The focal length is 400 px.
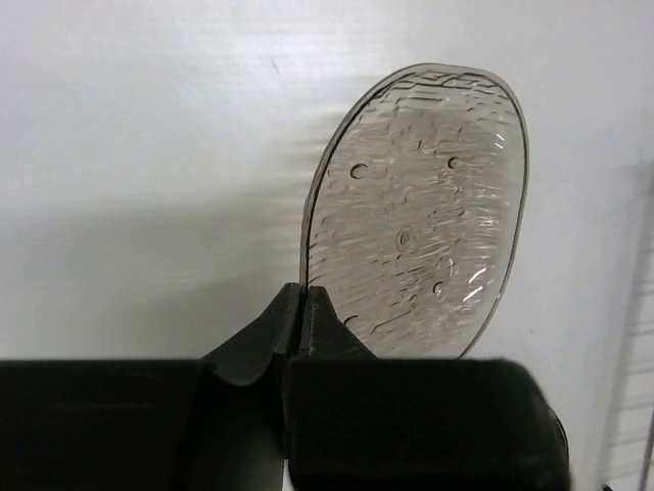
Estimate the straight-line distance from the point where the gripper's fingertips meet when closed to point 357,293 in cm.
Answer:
3.1

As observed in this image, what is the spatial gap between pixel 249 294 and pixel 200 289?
0.02 meters

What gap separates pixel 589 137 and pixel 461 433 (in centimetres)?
25.7

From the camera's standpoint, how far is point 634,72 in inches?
8.85

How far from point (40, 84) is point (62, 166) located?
0.110 feet

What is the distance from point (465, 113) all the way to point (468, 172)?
0.086 ft

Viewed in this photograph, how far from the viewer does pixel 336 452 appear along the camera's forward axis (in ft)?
0.10

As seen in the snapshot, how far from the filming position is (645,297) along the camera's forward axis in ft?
0.88

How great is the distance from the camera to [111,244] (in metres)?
0.18

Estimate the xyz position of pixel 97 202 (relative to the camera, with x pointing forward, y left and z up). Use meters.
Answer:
(0.180, 0.100, 0.021)

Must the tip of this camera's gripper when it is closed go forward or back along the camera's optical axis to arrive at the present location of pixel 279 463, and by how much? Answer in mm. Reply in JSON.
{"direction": "back", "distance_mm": 75}

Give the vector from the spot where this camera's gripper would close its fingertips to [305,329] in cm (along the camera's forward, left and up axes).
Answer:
(-5.1, -0.2, -0.3)

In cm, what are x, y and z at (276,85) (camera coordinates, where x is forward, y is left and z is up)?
(18.5, 2.0, 7.6)

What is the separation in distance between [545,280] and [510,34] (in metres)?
0.14

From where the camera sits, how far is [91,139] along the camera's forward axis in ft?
0.57

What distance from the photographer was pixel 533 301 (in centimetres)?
24.7

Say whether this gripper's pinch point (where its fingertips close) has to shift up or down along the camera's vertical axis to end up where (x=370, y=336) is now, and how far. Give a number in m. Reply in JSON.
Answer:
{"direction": "down", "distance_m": 0.022}

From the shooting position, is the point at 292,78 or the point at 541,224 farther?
the point at 541,224

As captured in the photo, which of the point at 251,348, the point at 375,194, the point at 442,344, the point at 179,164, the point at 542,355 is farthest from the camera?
the point at 542,355

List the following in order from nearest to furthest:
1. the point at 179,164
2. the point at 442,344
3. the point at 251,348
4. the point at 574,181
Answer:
the point at 251,348 → the point at 179,164 → the point at 442,344 → the point at 574,181

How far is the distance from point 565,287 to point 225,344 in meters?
0.24

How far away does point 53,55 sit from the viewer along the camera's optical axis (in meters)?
0.16

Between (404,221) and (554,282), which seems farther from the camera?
(554,282)

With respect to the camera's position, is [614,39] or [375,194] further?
[614,39]

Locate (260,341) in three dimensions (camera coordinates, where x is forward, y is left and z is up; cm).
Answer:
(9.1, 1.3, -2.1)

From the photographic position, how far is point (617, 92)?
0.740 feet

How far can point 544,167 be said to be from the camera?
226 millimetres
